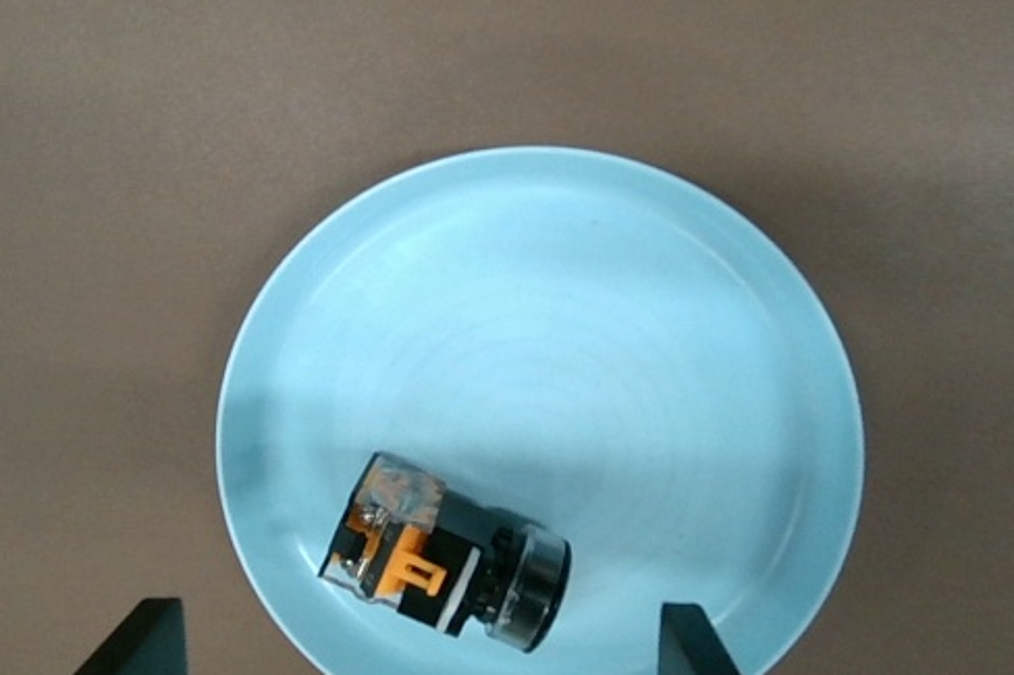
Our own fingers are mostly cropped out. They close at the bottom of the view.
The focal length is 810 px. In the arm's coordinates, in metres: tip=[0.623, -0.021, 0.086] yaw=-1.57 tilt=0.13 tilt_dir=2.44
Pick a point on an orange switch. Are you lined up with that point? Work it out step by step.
Orange switch: at (447, 557)
Going straight down, the gripper lands at: (454, 519)
Offset right in the image ≈ -0.002 m
Offset up in the image ≈ -0.009 m
Image right, in the arm's axes = (cos(yaw), sin(yaw)) = (cos(-1.57), sin(-1.57)) = (0.001, -1.000)
Image up, in the arm's axes = (-sin(yaw), cos(yaw)) = (1.000, 0.001)
Move = offset right × image right + offset up × image up = -0.002 × (0.001, -1.000) + (-0.009) × (1.000, 0.001) = (-0.009, 0.002) m
Target = tip + move = (0.623, -0.021) + (-0.009, 0.002) = (0.614, -0.019) m
Length of the move = √((-0.009)² + 0.002²) = 0.009 m
Lined up (within 0.02 m)? 0.009 < 0.02, so yes
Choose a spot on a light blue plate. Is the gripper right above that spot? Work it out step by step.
Light blue plate: at (634, 352)
Going straight down, the gripper lands at: (454, 519)
Offset right in the image ≈ 0.052 m
Offset up in the image ≈ 0.044 m
Image right, in the arm's axes = (cos(yaw), sin(yaw)) = (cos(-1.57), sin(-1.57)) = (0.001, -1.000)
Image up, in the arm's axes = (-sin(yaw), cos(yaw)) = (1.000, 0.001)
Move = offset right × image right + offset up × image up = 0.052 × (0.001, -1.000) + 0.044 × (1.000, 0.001) = (0.044, -0.052) m
Target = tip + move = (0.623, -0.021) + (0.044, -0.052) = (0.667, -0.073) m
Length of the move = √(0.044² + (-0.052)²) = 0.068 m
Lined up (within 0.02 m)? 0.068 ≥ 0.02, so no
